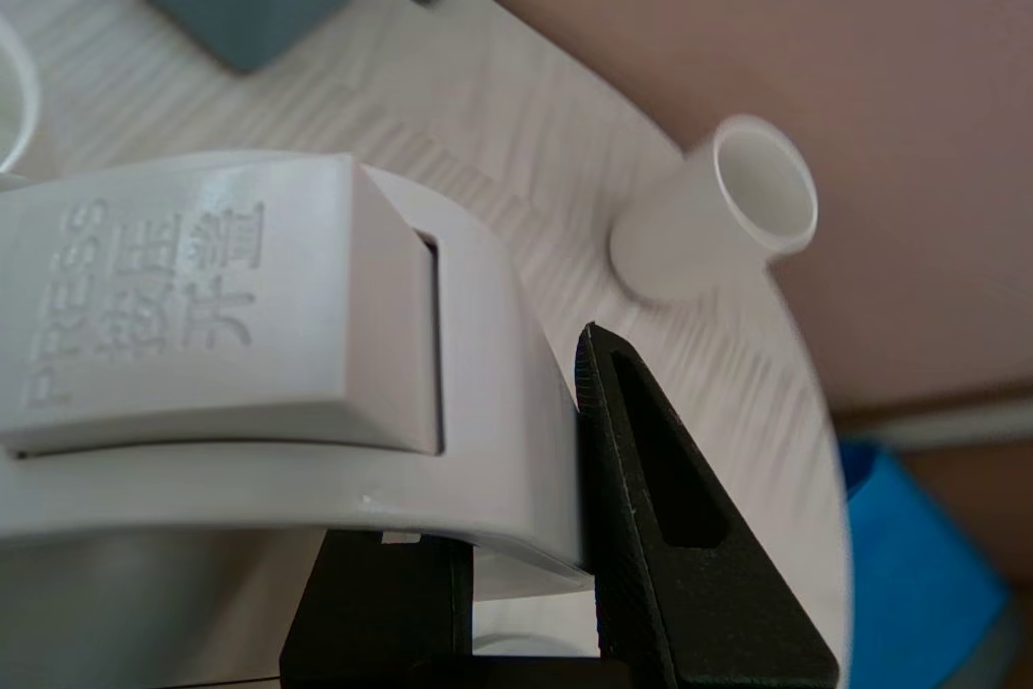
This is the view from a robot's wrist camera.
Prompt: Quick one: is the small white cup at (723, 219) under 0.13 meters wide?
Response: Yes

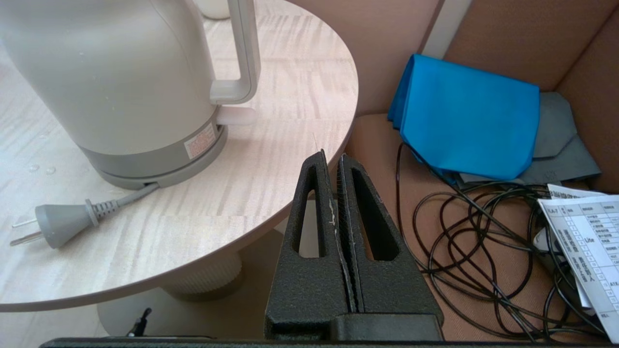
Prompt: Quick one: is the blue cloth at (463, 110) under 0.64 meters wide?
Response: Yes

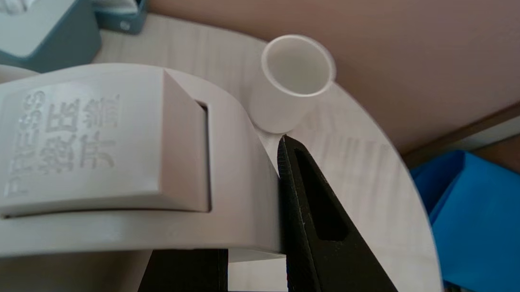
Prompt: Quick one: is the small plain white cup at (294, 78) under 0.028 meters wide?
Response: No

